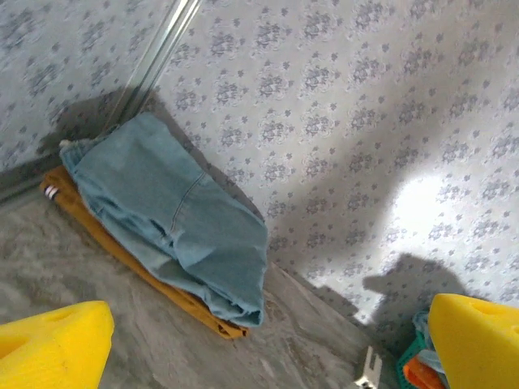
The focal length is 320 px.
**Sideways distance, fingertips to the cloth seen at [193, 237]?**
11.5 cm left

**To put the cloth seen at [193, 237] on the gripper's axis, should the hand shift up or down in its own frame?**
down

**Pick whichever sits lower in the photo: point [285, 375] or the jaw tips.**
point [285, 375]

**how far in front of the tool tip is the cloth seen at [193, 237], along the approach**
35.1 cm

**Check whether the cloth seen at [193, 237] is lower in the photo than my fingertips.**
no

